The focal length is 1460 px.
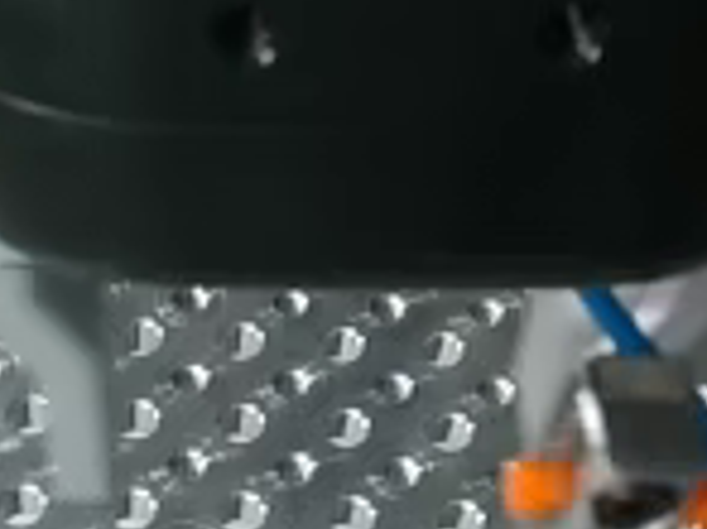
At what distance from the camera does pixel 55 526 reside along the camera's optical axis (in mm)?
254

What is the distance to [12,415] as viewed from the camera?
0.270 metres

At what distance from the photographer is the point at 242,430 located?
0.907 ft

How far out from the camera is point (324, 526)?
0.858ft

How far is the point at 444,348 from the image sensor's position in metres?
0.294

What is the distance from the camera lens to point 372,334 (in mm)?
293

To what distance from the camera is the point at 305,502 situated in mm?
264

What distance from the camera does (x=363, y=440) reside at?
0.906 feet

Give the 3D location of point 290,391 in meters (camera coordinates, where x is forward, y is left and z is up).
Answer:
(0.283, 0.012, -0.025)

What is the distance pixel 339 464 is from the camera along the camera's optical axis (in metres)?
0.271
